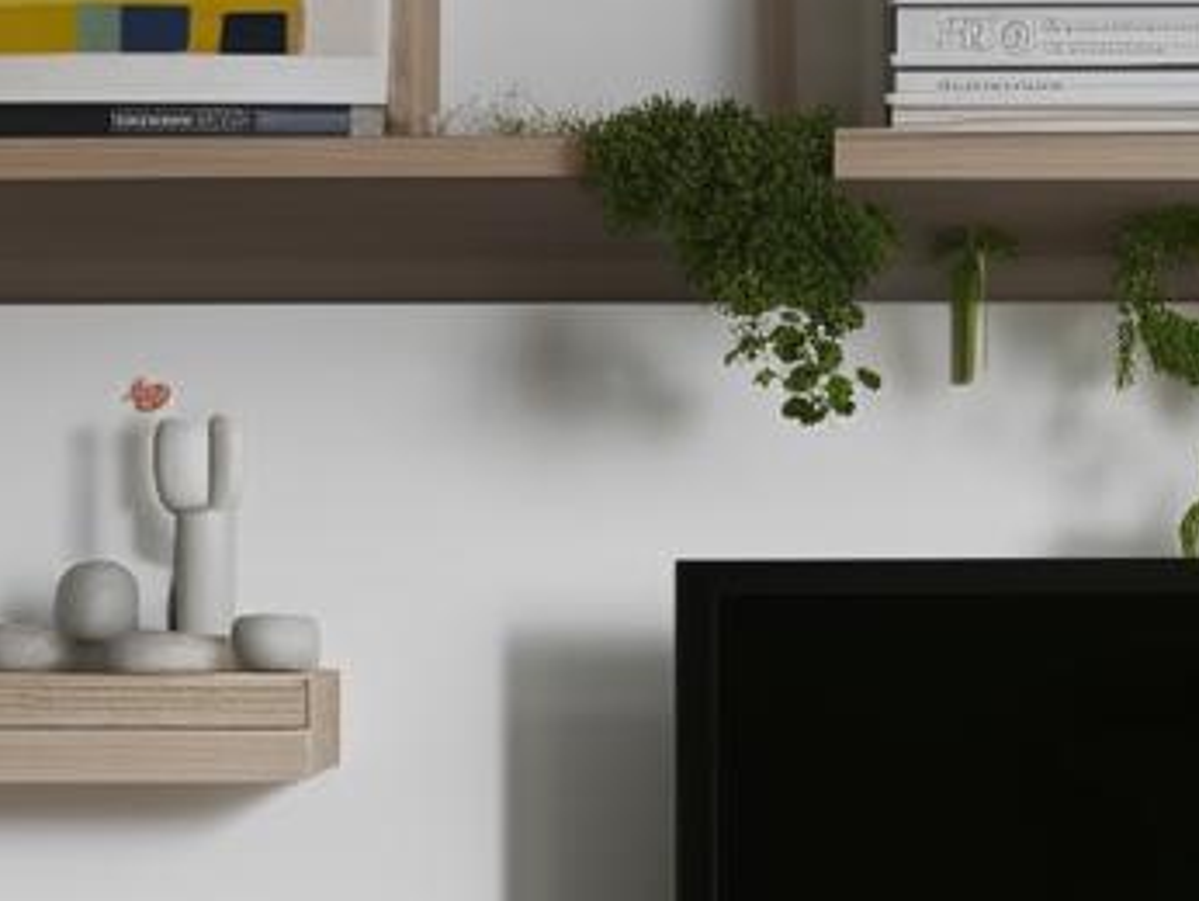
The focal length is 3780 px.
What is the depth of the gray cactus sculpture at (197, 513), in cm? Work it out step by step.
Endpoints: (193, 414), (193, 638)
Physical size ≈ 17.1 cm
Apparent size = 638 − 414 = 224 px
Distance from the camera = focal length × physical size / apparent size = 3780 × 17.1 / 224 = 288.6 cm
